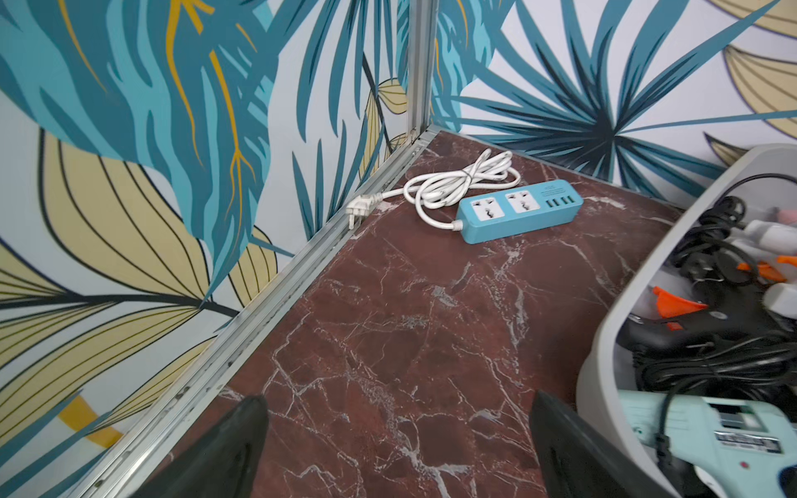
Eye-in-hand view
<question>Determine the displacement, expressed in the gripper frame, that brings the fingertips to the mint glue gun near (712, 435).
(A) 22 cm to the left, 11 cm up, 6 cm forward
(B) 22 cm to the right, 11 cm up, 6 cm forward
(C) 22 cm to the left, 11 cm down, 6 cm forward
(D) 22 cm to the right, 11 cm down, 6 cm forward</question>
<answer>(D) 22 cm to the right, 11 cm down, 6 cm forward</answer>
